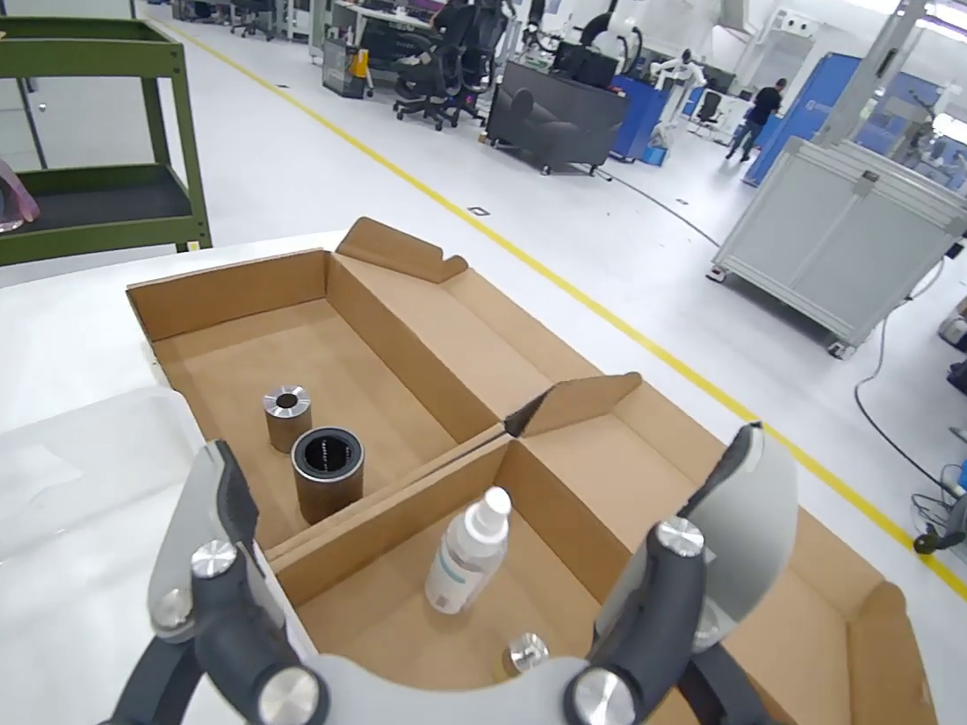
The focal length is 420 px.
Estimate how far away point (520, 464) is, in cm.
36.3
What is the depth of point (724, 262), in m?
2.261
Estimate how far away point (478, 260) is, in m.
1.914
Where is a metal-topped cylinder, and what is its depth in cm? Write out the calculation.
Position in the image: (286, 417)
Edge pixels: (266, 424), (311, 416)
Apparent size = √((311 - 266)² + (424 - 416)²) = 46 px
Actual size ≈ 3.7 cm
Depth = focal length · actual size / apparent size = 420 · 3.7 / 46 = 33.8 cm
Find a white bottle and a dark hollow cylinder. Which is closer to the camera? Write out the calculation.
White bottle: pixel (466, 556), depth ≈ 24.7 cm
Dark hollow cylinder: pixel (329, 476), depth ≈ 29.1 cm
Comparison: 24.7 < 29.1
Closer: white bottle
